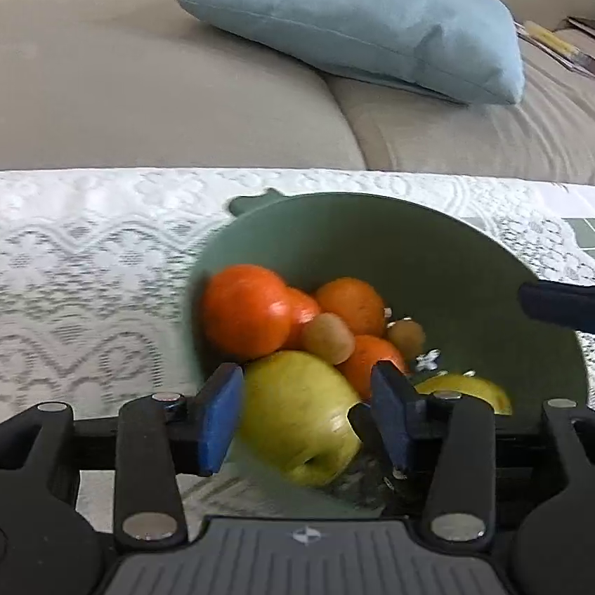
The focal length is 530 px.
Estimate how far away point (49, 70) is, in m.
0.530
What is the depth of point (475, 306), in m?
0.305
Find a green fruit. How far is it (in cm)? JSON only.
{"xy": [296, 400], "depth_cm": 21.4}
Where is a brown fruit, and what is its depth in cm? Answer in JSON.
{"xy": [328, 336], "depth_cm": 25.1}
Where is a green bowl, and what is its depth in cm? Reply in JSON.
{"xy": [441, 272], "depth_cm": 31.4}
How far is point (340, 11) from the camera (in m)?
0.601
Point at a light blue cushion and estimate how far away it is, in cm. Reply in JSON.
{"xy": [367, 19], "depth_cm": 59.8}
